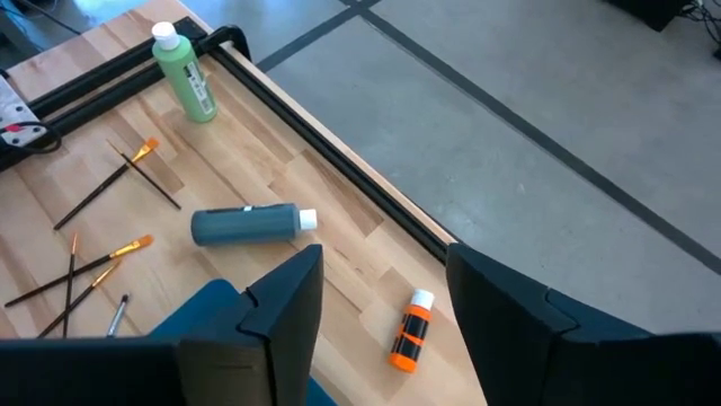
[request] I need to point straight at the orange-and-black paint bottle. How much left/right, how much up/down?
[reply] Right 6.2 cm / down 24.4 cm.
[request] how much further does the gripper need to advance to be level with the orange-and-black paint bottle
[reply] 28.1 cm.
